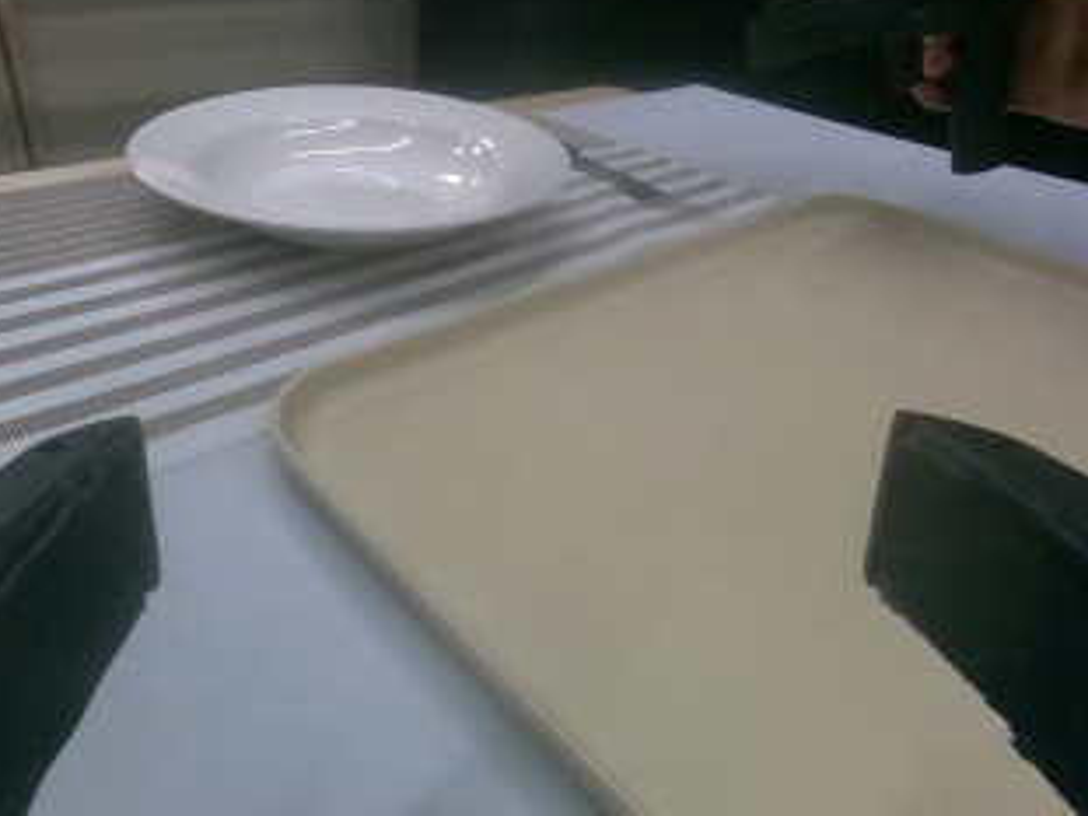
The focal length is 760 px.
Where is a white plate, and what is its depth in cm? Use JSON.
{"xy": [344, 166], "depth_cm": 43.0}
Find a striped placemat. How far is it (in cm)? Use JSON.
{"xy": [61, 306], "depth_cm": 29.7}
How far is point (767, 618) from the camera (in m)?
0.19
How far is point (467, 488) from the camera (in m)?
0.22
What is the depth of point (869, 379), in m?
0.29
